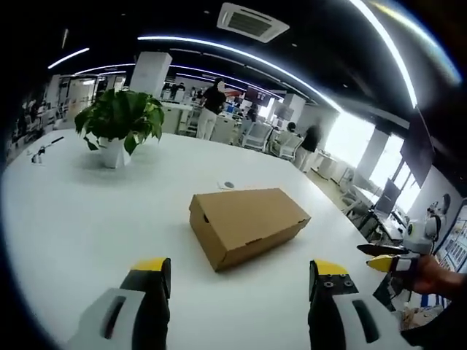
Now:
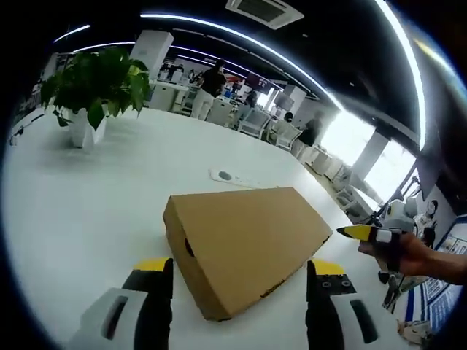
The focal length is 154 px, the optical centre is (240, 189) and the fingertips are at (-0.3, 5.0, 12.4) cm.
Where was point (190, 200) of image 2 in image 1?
[208, 196]
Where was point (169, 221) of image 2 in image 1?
[193, 209]
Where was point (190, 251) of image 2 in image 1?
[206, 220]
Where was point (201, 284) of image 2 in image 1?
[213, 241]
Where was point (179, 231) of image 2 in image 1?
[200, 212]
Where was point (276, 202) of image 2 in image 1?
[263, 197]
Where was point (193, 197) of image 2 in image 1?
[210, 195]
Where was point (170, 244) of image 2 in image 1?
[192, 226]
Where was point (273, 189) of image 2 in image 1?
[264, 189]
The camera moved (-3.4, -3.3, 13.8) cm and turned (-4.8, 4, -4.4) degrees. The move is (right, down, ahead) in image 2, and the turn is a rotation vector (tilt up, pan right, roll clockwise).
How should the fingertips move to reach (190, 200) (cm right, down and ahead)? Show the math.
Match in image 1: (208, 196)
Lens distortion: small
With the camera's turn undone = (208, 196) rotated by (4.8, -4, 4.4) degrees = (197, 180)
Disparity in y = 180 - 200 = -20 px
Pixels from centre = 180 - 189 = -9 px
Depth = (focal length · move down - pixels from centre · move ahead) / disparity = (154 · (-3.3) - (-9) · 13.8) / (-20) = (-508.2 - (-124.2)) / (-20) = -384 / (-20) = 19.2 cm
Right of the camera ≈ -6.6 cm
Down from the camera ≈ 1.4 cm
From the fingertips = (right, down, depth) - fingertips = (-6.6, 1.4, 19.2) - (-0.3, 5.0, 12.4) = (-6.3, -3.6, 6.8) cm
Would closing now pinch that exact spot? no
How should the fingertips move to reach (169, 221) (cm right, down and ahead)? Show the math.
Match in image 1: (193, 209)
Lens distortion: small
With the camera's turn undone = (193, 209) rotated by (4.8, -4, 4.4) degrees = (180, 192)
Disparity in y = 192 - 221 = -29 px
Pixels from centre = 192 - 189 = 3 px
Depth = (focal length · move down - pixels from centre · move ahead) / disparity = (154 · (-3.3) - 3 · 13.8) / (-29) = (-508.2 - 41.4) / (-29) = -549.6 / (-29) = 19.0 cm
Right of the camera ≈ -9.7 cm
Down from the camera ≈ 4.3 cm
From the fingertips = (right, down, depth) - fingertips = (-9.7, 4.3, 19.0) - (-0.3, 5.0, 12.4) = (-9.4, -0.7, 6.6) cm
Would closing now pinch that exact spot? no
